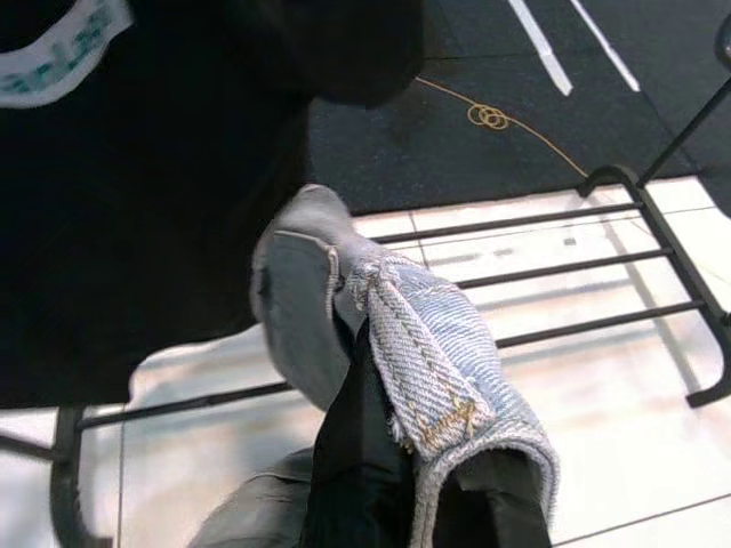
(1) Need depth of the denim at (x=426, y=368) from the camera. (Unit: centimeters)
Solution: 6.5
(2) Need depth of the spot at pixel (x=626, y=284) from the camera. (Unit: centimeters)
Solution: 97.3
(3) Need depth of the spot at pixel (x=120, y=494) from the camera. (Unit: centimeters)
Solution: 67.6
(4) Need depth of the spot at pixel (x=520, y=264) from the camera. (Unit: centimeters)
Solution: 95.3
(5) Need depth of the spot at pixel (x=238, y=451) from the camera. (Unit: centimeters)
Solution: 72.5
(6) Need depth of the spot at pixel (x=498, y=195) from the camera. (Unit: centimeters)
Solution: 102.1
